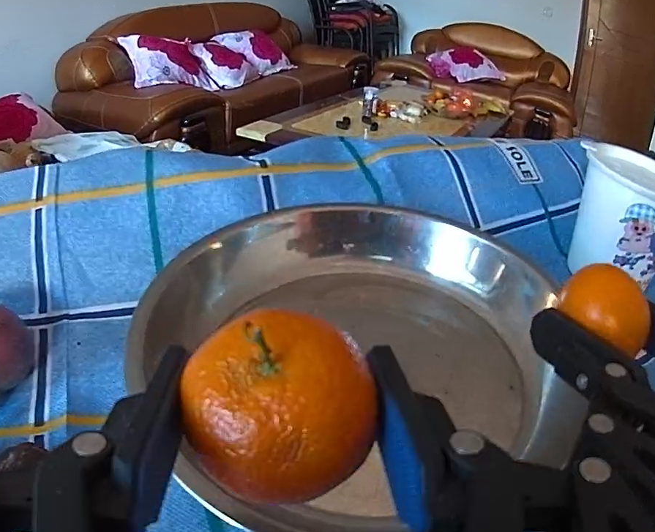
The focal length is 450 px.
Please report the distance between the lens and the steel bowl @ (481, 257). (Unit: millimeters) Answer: Around 278 mm
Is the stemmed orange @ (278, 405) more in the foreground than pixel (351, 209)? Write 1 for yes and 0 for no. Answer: 1
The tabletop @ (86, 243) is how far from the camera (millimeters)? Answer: Around 252 mm
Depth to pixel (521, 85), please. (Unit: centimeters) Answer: Around 299.0 cm
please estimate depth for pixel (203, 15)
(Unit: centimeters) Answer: Around 258.3 cm
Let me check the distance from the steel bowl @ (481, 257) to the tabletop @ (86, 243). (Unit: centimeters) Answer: Around 25.2 cm
